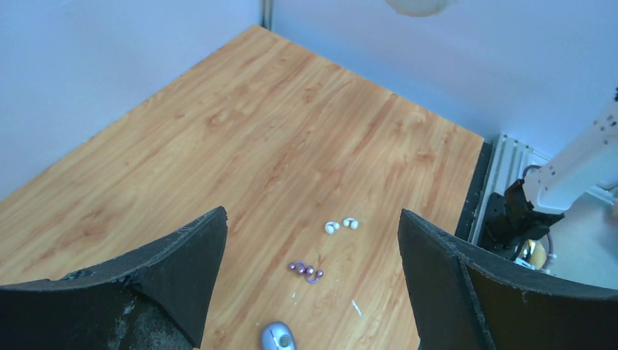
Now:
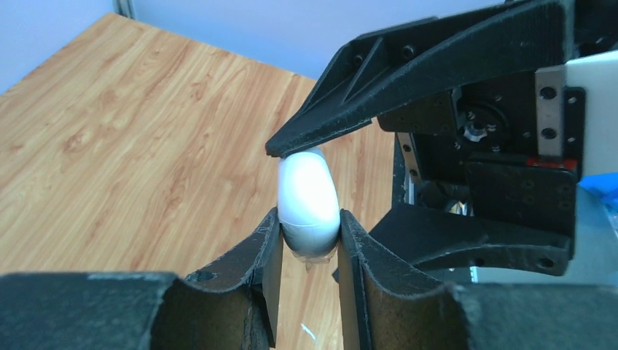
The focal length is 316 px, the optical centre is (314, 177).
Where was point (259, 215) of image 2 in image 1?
[338, 204]
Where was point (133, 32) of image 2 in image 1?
[269, 41]
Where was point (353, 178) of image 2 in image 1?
[425, 194]
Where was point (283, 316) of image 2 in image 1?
[339, 289]
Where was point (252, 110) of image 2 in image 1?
[349, 118]
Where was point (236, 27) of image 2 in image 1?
[351, 46]
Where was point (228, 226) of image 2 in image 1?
[311, 207]
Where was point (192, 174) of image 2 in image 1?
[292, 160]
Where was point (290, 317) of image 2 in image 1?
[344, 291]
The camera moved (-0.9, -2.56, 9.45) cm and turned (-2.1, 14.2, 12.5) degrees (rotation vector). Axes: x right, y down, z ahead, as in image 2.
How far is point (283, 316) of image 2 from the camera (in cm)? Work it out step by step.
Same point in image 1: (339, 289)
Lens distortion: small
Without the rotation = (339, 289) rotated by (2.1, -14.2, -12.5) degrees = (283, 277)
Shift in y = 277 - 316 = -39 px
Pixels from centre = 277 - 177 = 100 px
Depth = (focal length * move down - pixels from centre * move ahead) / shift = (316 * (-2.56) - 100 * 9.45) / (-39) = (-808.96 - 945) / (-39) = -1753.96 / (-39) = 45.0 cm
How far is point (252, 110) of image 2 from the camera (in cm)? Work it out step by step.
Same point in image 1: (349, 118)
Lens distortion: small
Without the rotation = (349, 118) rotated by (2.1, -14.2, -12.5) degrees = (256, 108)
Shift in x = 256 - 252 = 4 px, too small to triangulate
Depth by eye ~ 65.1 cm
